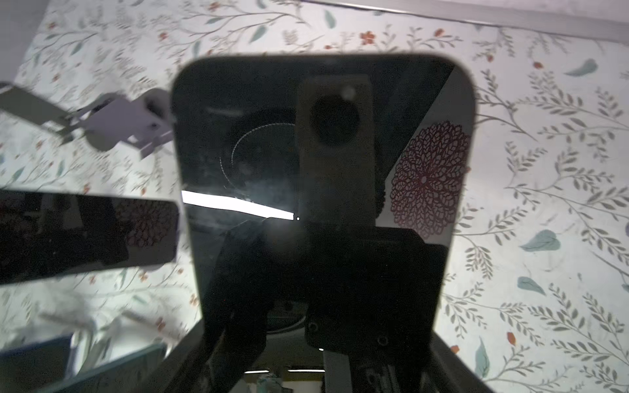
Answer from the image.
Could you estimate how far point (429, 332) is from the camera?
7.0 cm
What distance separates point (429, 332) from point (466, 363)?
20.4 cm
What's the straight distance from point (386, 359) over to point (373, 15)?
32.8 cm
